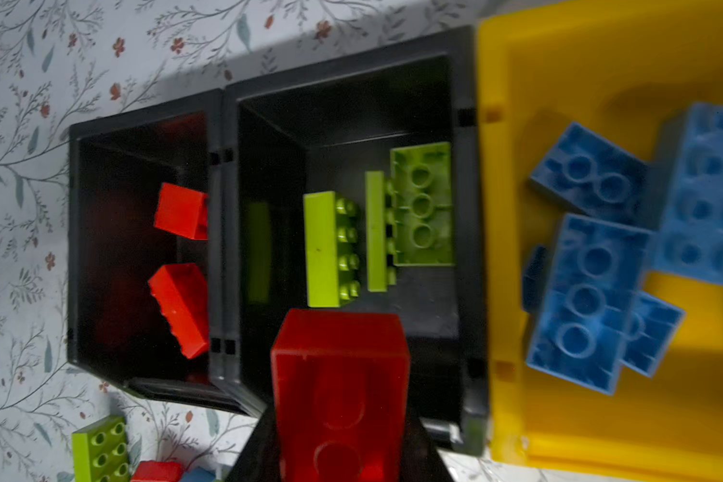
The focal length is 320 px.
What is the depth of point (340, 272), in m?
0.19
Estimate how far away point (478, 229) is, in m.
0.12
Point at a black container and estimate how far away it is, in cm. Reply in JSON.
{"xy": [141, 149], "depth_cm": 21.8}
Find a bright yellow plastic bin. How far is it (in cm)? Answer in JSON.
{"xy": [610, 60], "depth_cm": 13.2}
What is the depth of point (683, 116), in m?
0.13
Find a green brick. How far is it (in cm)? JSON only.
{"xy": [330, 213], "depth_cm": 19.2}
